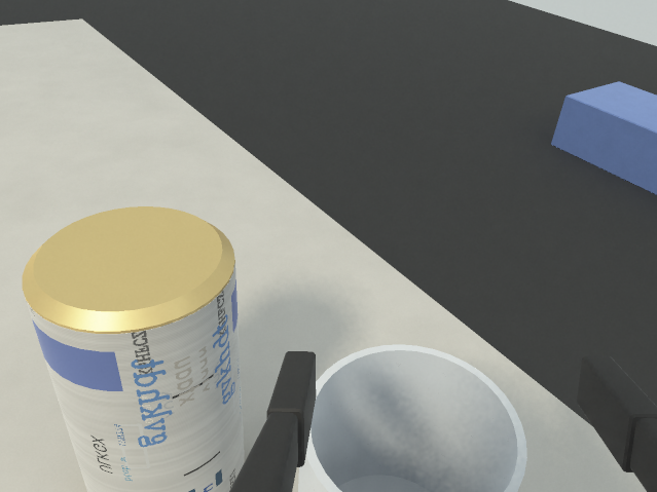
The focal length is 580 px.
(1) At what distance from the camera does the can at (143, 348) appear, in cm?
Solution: approximately 17.6cm
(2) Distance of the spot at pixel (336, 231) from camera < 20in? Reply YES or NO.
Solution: YES
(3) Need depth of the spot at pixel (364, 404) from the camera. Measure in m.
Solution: approximately 0.230m
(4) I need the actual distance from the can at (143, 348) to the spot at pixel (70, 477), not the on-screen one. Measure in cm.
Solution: approximately 12.5cm
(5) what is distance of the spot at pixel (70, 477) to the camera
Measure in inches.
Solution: approximately 10.3in
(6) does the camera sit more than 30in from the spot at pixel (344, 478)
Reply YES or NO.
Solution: NO
